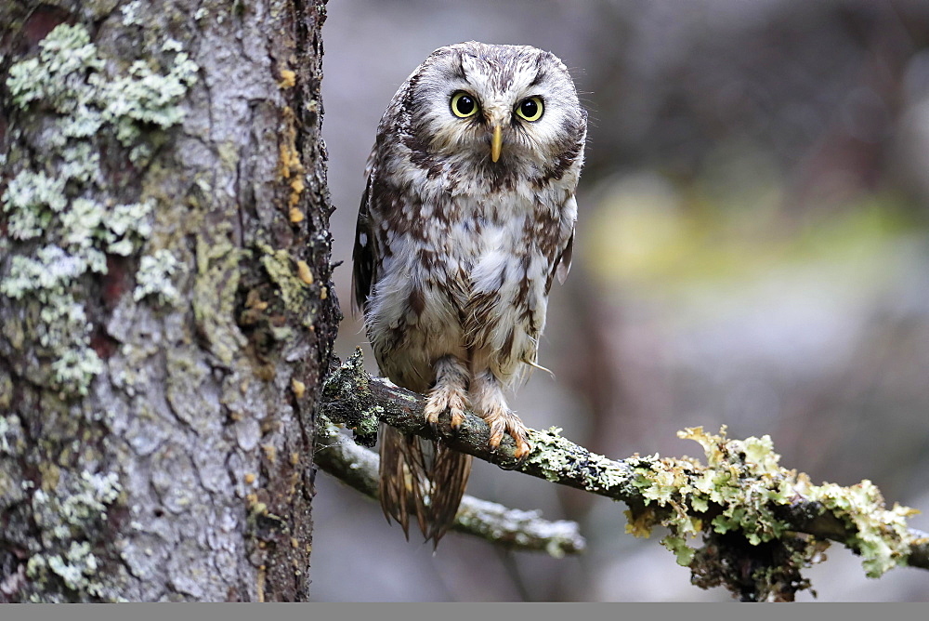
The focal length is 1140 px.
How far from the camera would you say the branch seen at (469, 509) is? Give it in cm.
~59.3 cm

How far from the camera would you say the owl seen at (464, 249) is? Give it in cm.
~51.7 cm

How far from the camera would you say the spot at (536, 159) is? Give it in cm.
~52.0 cm

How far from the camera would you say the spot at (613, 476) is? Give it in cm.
~46.9 cm

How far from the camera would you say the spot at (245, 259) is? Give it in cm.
~37.3 cm

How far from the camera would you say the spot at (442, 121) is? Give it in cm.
~51.2 cm

